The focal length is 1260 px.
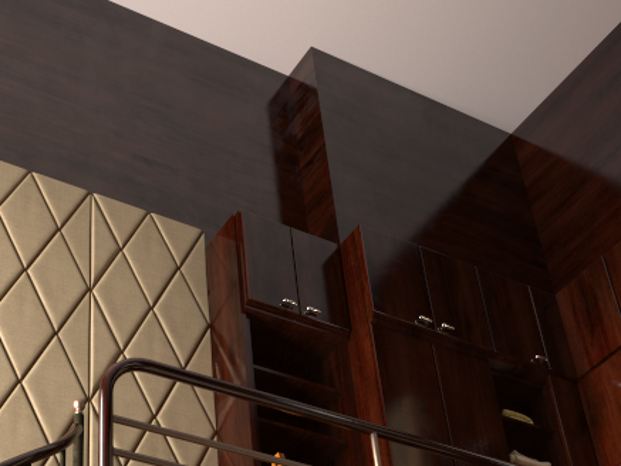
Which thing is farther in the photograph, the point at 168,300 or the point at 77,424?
the point at 168,300

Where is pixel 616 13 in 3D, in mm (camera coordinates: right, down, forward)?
(1729, -1233, 7389)

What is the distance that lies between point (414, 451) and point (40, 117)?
2.39 metres

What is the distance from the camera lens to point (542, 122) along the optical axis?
7771 mm

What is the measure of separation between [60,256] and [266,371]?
1037 mm

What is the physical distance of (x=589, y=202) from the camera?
716 centimetres

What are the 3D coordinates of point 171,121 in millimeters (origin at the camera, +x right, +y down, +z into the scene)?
(-724, -574, 6596)

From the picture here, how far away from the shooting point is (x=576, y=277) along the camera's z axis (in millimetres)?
6524

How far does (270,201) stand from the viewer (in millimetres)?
6647

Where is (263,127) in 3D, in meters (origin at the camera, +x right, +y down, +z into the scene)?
(-0.26, -0.58, 7.02)

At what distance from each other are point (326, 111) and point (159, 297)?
1775 mm

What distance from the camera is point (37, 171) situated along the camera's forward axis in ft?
19.1

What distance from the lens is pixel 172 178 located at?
6.32m

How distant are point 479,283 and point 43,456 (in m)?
3.14

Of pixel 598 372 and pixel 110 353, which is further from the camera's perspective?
pixel 598 372

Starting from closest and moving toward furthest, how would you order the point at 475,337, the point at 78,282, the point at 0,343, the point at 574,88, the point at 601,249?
the point at 0,343
the point at 78,282
the point at 475,337
the point at 601,249
the point at 574,88

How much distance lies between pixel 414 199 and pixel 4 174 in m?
2.33

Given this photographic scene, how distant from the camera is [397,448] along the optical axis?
528 centimetres

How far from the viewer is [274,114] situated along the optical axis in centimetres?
716

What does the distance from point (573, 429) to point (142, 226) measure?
7.43 ft

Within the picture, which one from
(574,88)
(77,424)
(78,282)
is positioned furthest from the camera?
(574,88)

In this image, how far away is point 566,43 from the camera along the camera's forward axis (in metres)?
7.51

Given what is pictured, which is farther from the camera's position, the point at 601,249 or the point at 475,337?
the point at 601,249
